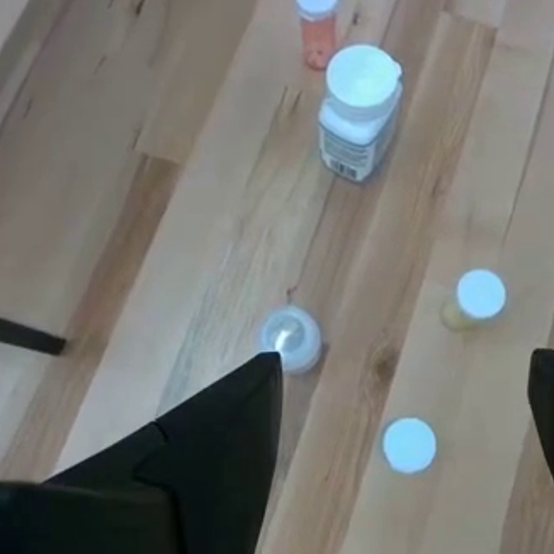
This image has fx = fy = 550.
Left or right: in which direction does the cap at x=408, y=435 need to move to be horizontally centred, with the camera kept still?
left

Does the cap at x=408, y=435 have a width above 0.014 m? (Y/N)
Y

